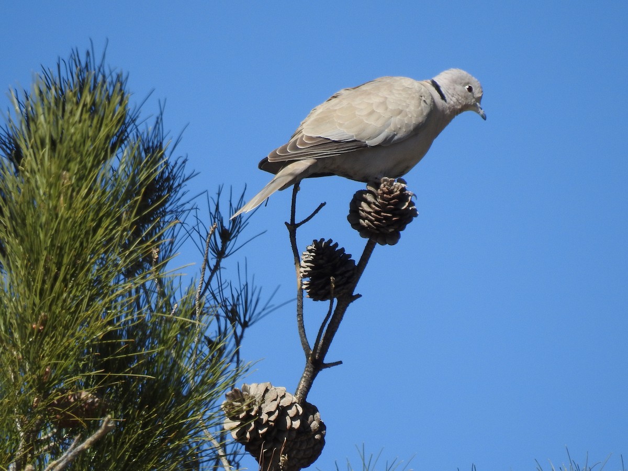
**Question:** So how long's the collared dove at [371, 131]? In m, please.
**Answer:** 0.317 meters

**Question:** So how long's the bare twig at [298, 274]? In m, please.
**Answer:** 0.169 meters

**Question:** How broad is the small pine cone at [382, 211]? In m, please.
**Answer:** 0.059 meters

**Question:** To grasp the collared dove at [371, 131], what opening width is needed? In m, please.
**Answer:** 0.107 meters

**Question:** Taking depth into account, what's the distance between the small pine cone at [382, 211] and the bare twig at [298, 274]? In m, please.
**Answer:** 0.101 meters

